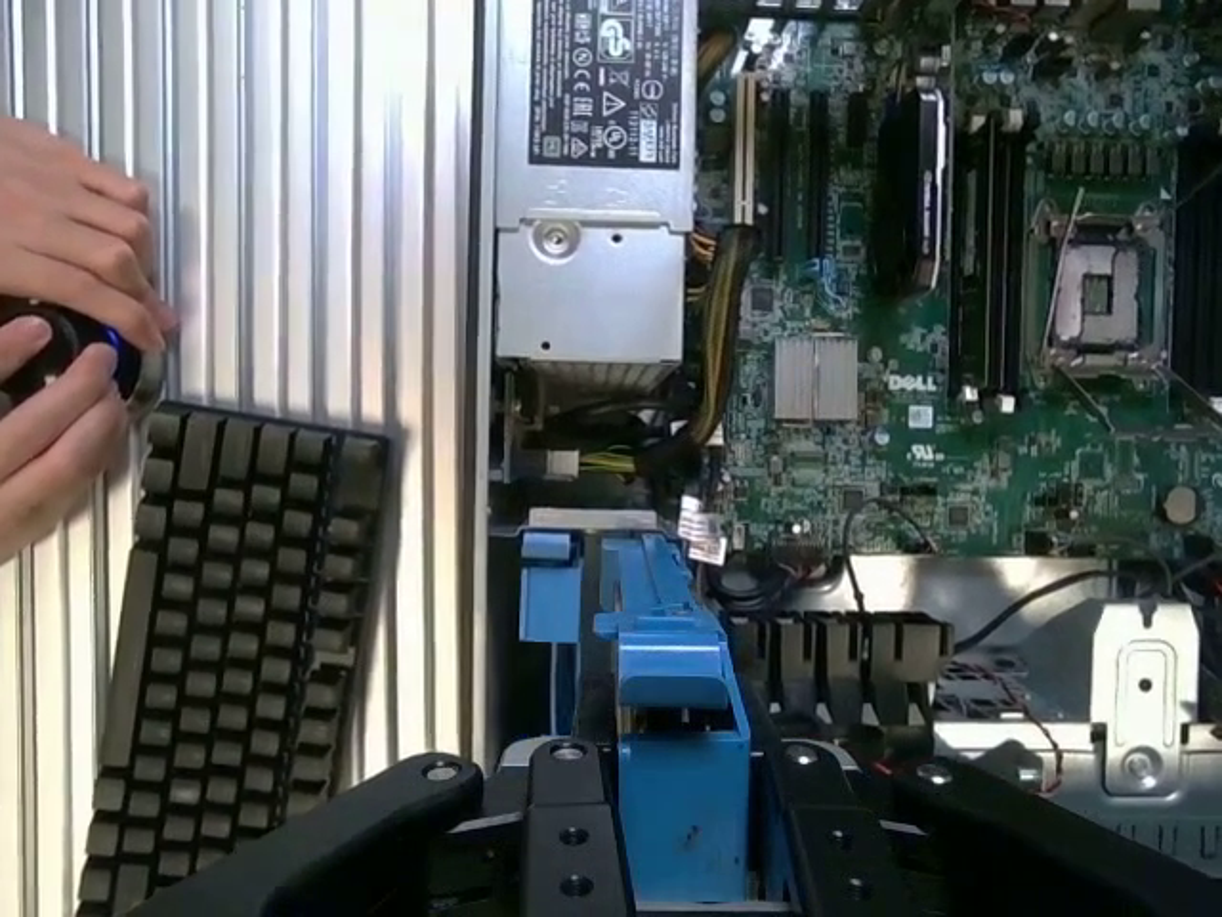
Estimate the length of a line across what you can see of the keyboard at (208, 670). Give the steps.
Physical span ≈ 12.1 cm
Edge pixels: (115, 656), (351, 692)
Span in the image = sqrt((351 - 115)^2 + (692 - 656)^2) = 239 px
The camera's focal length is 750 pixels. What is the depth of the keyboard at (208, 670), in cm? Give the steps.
Depth = focal length * physical span / span in the image = 750 * 12.1 / 239 = 38.0 cm
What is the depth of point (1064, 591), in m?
0.412
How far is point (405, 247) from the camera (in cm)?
42.0
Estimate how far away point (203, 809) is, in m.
0.392
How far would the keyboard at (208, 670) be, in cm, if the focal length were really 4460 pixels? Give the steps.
Depth = focal length * physical span / span in the image = 4460 * 12.1 / 239 = 225.8 cm
